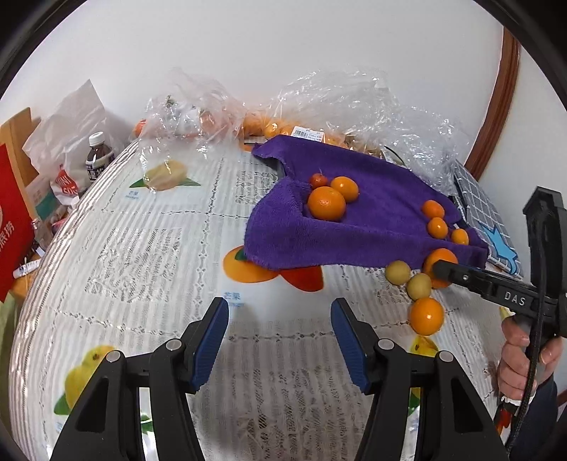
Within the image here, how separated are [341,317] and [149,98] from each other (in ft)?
1.823

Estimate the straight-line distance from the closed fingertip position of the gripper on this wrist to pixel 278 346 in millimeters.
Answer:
31

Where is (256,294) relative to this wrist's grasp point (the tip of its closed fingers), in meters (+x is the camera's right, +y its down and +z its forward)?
(-0.017, 0.001, 0.026)

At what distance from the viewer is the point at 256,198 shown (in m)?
0.240

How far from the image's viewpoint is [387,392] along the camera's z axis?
0.167 ft

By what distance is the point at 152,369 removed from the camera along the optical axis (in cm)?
5.7

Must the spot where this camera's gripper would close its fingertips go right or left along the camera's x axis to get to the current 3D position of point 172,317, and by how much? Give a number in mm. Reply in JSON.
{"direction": "left", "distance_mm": 73}

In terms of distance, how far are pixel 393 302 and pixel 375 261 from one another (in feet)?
0.144

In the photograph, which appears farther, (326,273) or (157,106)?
(157,106)

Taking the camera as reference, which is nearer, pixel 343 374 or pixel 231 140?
pixel 343 374

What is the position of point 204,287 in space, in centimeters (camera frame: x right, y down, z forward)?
(-5.5, 3.0, 15.0)

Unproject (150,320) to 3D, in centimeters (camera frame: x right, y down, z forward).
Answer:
(-8.8, 5.1, 12.3)

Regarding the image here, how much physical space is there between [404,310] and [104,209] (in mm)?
324

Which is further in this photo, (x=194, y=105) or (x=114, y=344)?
(x=194, y=105)

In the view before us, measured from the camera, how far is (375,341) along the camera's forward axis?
0.079 metres

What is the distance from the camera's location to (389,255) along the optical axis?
195mm

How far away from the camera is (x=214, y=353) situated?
3.27 inches

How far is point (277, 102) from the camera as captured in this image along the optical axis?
0.359m

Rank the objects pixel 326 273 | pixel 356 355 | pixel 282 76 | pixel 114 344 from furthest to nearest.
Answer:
pixel 282 76 → pixel 326 273 → pixel 114 344 → pixel 356 355

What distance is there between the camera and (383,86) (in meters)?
0.381

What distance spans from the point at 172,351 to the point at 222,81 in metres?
0.494

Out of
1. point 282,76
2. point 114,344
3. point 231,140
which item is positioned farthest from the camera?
point 282,76

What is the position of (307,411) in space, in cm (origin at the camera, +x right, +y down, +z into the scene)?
(1.6, 9.9, 10.3)

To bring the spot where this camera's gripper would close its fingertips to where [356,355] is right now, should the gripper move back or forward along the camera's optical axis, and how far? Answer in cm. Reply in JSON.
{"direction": "back", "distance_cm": 5.4}

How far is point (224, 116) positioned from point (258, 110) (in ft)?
0.364

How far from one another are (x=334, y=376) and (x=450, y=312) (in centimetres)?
16.7

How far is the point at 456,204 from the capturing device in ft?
1.183
